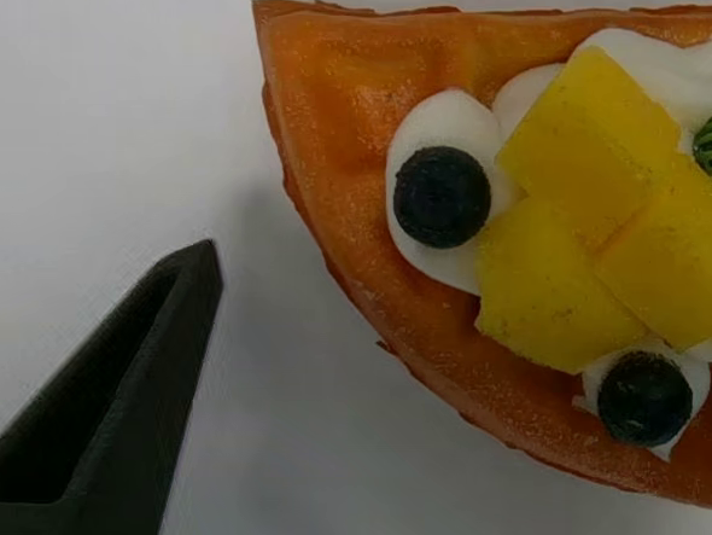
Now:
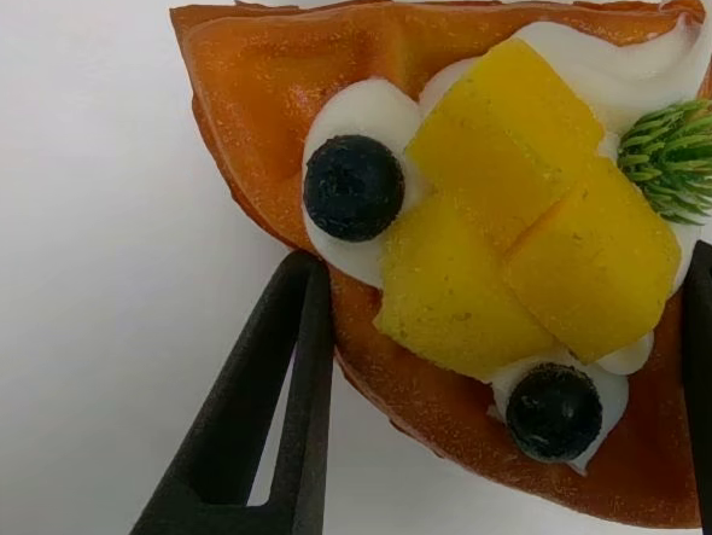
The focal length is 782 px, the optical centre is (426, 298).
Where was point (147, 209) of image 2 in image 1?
[203, 94]
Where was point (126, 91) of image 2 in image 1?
out of view
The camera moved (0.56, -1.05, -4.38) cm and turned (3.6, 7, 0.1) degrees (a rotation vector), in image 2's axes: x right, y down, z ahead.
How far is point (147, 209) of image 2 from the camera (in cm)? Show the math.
Same point in image 1: (203, 94)
Lens distortion: small
Without the rotation = (203, 94) rotated by (-3.6, -7, -0.1) degrees = (99, 139)
Shift in y = 139 - 209 = -70 px
Pixels from centre = 139 - 298 = -159 px
Depth = (focal length × move down - pixels from centre × move ahead) / shift = (782 × (-1.05) - (-159) × (-4.38)) / (-70) = (-821.1 - 696.42) / (-70) = -1517.52 / (-70) = 21.7 cm
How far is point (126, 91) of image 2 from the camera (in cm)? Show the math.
Same point in image 1: out of view, so can't triangulate
Estimated depth ≈ 21.5 cm
